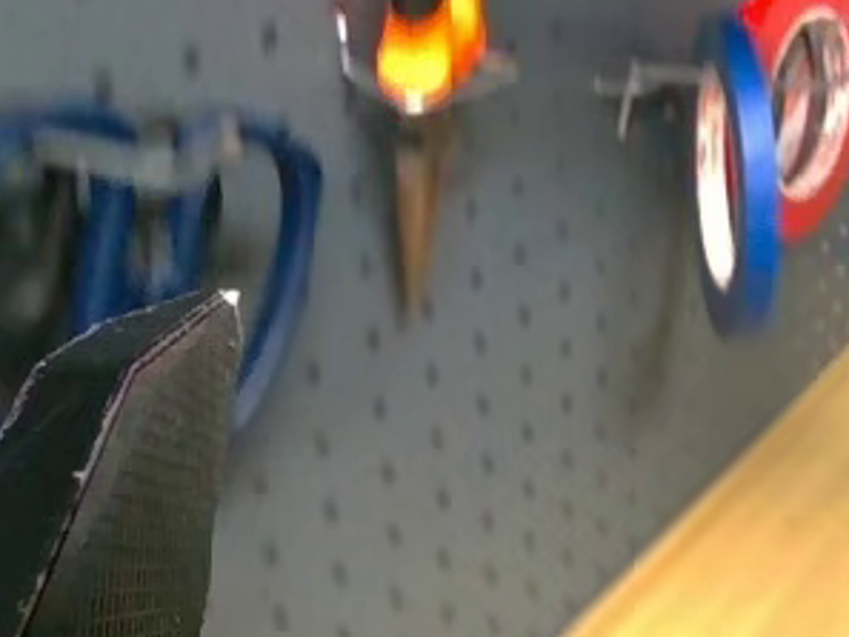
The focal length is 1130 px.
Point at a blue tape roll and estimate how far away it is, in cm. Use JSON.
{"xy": [727, 249], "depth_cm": 41.1}
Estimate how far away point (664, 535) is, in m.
0.514
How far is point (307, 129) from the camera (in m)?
0.296
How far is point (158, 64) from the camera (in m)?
0.261
